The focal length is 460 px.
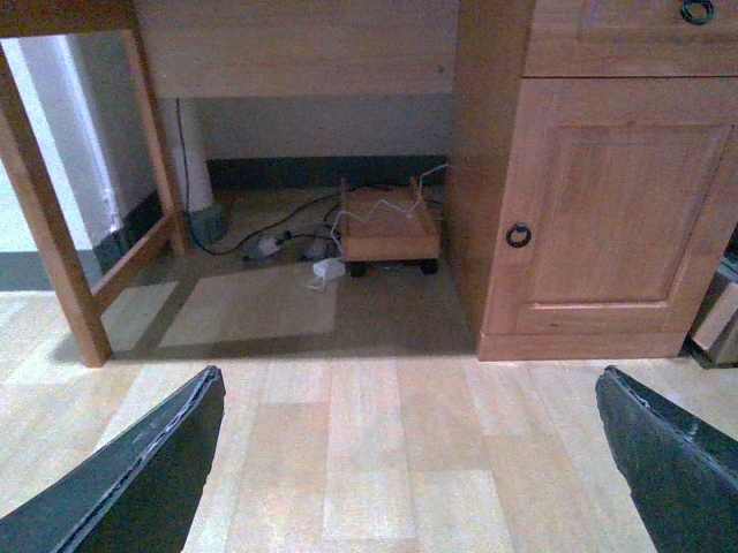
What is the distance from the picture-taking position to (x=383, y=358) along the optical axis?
0.950 meters

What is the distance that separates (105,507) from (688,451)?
9.0 cm

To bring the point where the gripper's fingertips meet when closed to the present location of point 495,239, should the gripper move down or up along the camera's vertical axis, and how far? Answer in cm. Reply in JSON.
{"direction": "up", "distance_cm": 9.8}

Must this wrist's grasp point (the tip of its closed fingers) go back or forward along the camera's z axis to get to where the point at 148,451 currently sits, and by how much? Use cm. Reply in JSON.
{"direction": "back", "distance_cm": 2.8}

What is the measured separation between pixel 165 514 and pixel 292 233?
1.429 meters

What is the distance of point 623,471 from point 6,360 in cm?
118.0

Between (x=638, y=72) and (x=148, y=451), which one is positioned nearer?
(x=148, y=451)

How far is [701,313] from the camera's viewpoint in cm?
87.5

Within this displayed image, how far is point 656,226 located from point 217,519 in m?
0.845

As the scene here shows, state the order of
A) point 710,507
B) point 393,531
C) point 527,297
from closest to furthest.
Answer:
point 710,507 → point 393,531 → point 527,297

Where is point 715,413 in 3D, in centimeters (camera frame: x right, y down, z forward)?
(60.5, 22.9, 79.4)

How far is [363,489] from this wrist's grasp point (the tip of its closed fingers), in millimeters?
656

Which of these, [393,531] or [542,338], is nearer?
[393,531]

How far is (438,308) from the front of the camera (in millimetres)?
1104

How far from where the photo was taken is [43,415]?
0.813 m

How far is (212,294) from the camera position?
1.162 metres

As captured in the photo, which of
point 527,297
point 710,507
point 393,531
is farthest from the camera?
point 527,297

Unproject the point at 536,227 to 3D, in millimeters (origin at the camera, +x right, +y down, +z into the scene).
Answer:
(286, -93, 783)

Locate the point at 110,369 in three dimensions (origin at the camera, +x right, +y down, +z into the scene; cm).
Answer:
(-52.3, 17.6, 92.0)

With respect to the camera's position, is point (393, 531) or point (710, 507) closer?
point (710, 507)

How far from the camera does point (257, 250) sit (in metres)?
1.369

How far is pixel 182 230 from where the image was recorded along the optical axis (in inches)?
52.67

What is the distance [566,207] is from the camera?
76.6 centimetres

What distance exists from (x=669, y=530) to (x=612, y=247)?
82.4 cm

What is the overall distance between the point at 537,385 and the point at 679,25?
0.612 meters

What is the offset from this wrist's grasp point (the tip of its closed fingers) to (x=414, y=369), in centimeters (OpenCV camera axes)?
(8.3, 15.2, 82.0)

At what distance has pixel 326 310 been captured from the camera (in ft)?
3.615
